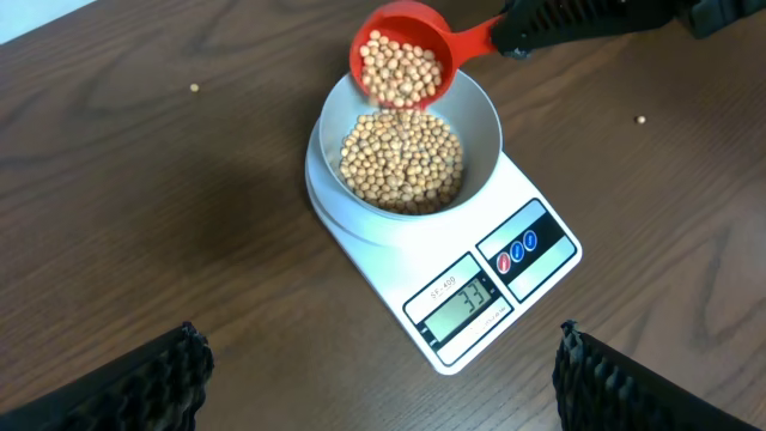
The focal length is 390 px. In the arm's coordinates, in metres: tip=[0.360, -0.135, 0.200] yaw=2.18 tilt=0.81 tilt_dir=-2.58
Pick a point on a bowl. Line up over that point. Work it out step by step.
Bowl: pixel (463, 107)
Going straight down, the gripper lands at: (367, 355)
Error right in the picture: about 0.063 m
Error up in the picture: about 0.171 m
Picture right, in the arm's axes = (cos(yaw), sin(yaw)) = (cos(2.18), sin(2.18)) = (-0.572, 0.820)
Picture up, in the arm's axes = (-sin(yaw), cos(yaw)) = (-0.820, -0.572)
Move = error right * picture right + error up * picture up = 0.063 * (-0.572, 0.820) + 0.171 * (-0.820, -0.572) = (-0.176, -0.046) m
Goal = tip + move = (0.360, -0.135) + (-0.176, -0.046) = (0.184, -0.181) m
Length of the move = sqrt((-0.176)^2 + (-0.046)^2) = 0.182 m
Lined up before the move (within 0.02 m)? 0.182 >= 0.02, so no
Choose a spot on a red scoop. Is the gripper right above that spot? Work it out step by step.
Red scoop: pixel (405, 19)
Going straight down, the gripper lands at: (367, 355)
Error right in the picture: about 0.013 m
Error up in the picture: about 0.176 m
Picture right, in the arm's axes = (cos(yaw), sin(yaw)) = (cos(2.18), sin(2.18)) = (-0.572, 0.820)
Picture up, in the arm's axes = (-sin(yaw), cos(yaw)) = (-0.820, -0.572)
Move = error right * picture right + error up * picture up = 0.013 * (-0.572, 0.820) + 0.176 * (-0.820, -0.572) = (-0.152, -0.090) m
Goal = tip + move = (0.360, -0.135) + (-0.152, -0.090) = (0.208, -0.225) m
Length of the move = sqrt((-0.152)^2 + (-0.090)^2) = 0.177 m
Lined up (within 0.02 m)? 0.177 >= 0.02, so no
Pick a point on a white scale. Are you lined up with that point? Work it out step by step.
White scale: pixel (459, 280)
Going straight down, the gripper lands at: (367, 355)
Error right in the picture: about 0.066 m
Error up in the picture: about 0.054 m
Picture right, in the arm's axes = (cos(yaw), sin(yaw)) = (cos(2.18), sin(2.18)) = (-0.572, 0.820)
Picture up, in the arm's axes = (-sin(yaw), cos(yaw)) = (-0.820, -0.572)
Move = error right * picture right + error up * picture up = 0.066 * (-0.572, 0.820) + 0.054 * (-0.820, -0.572) = (-0.082, 0.023) m
Goal = tip + move = (0.360, -0.135) + (-0.082, 0.023) = (0.278, -0.112) m
Length of the move = sqrt((-0.082)^2 + 0.023^2) = 0.085 m
Lined up (within 0.02 m)? 0.085 >= 0.02, so no
